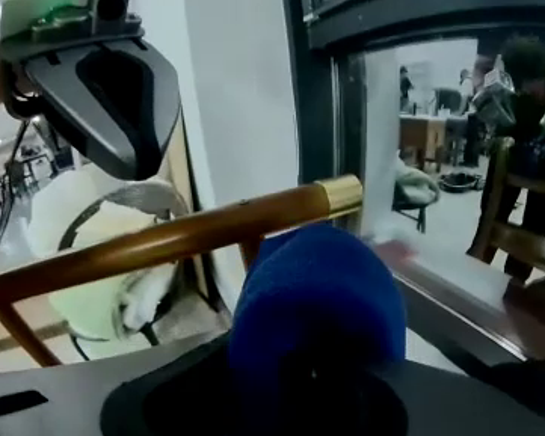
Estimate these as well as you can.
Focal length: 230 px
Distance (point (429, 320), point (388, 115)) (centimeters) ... 66
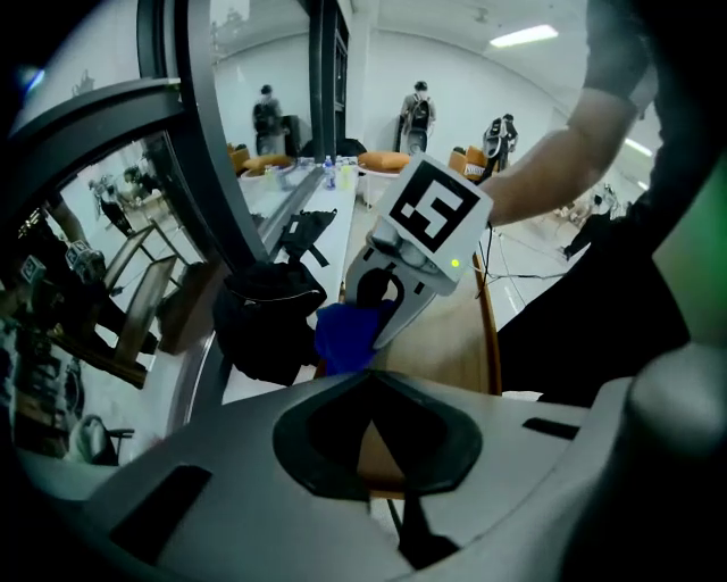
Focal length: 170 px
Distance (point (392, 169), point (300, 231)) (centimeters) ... 132
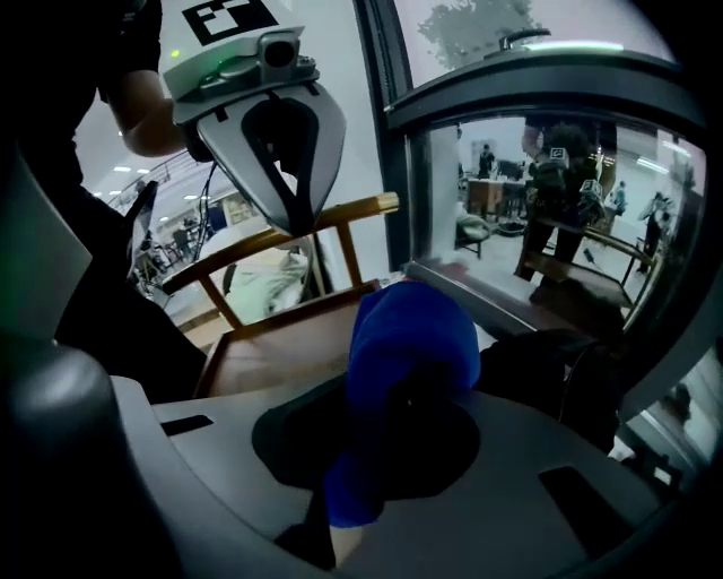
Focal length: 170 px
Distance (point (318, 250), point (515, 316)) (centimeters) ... 103
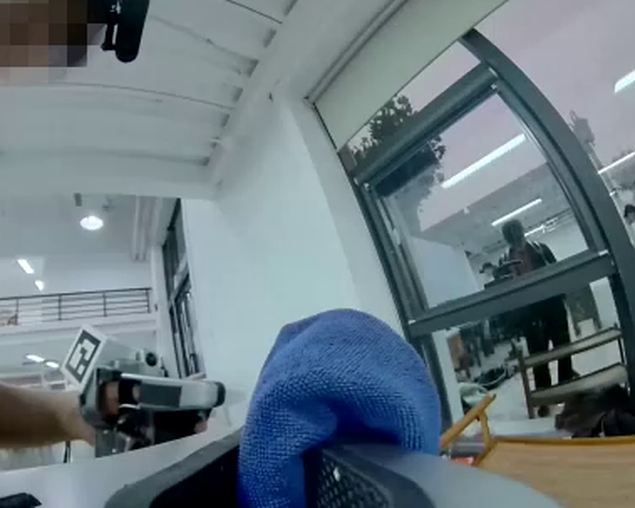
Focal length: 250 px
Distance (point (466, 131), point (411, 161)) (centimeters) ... 30
